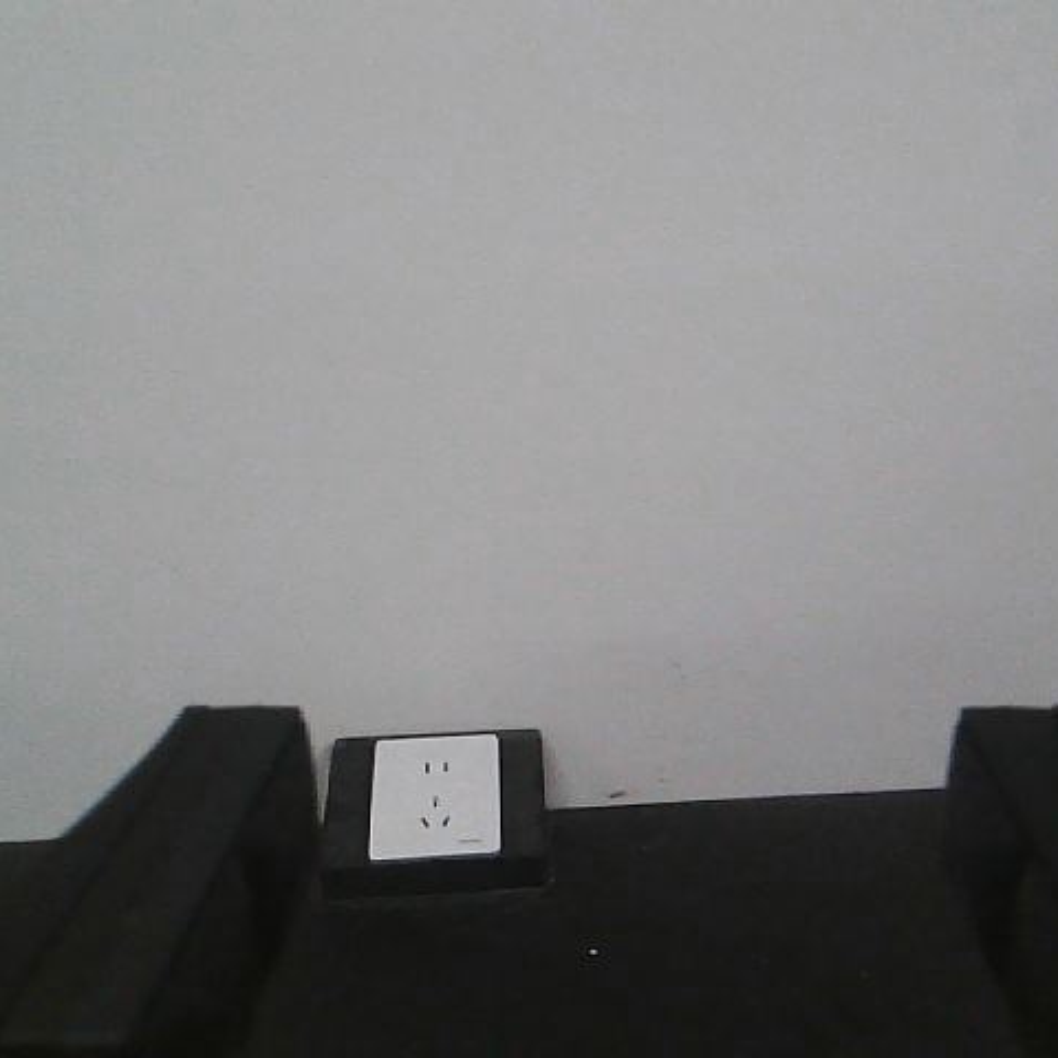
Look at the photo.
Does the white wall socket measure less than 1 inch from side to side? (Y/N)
N

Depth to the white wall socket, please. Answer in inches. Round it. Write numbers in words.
twenty-eight inches

